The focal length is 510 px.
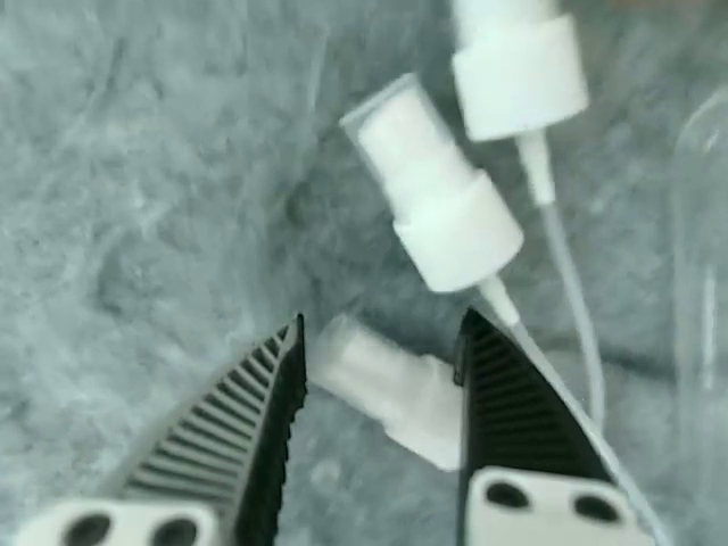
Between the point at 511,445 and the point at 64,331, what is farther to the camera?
the point at 64,331

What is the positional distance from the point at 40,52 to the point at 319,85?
5.9cm

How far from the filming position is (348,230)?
4.76 inches

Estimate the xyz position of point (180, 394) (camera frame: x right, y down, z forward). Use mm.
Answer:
(-46, 30, 131)

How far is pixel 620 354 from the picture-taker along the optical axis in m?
0.133

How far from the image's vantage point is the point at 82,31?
0.108m

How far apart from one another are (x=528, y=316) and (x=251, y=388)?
0.071 meters

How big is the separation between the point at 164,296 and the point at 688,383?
0.137 meters

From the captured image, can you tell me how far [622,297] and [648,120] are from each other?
0.139ft

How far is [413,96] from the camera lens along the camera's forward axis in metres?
0.103

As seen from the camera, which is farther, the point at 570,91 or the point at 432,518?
the point at 432,518

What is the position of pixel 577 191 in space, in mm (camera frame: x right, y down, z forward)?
(50, -20, 120)

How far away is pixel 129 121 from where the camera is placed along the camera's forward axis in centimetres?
11.3

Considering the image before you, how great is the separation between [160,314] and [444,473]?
87 mm

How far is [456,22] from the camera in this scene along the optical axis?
0.328ft

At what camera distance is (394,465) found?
14.1 cm

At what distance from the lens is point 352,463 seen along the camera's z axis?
14.0cm

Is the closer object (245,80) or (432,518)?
(245,80)

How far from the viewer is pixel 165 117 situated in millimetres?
113

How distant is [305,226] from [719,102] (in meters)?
0.098

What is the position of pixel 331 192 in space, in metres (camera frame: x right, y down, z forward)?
(-0.007, -0.019, 0.118)
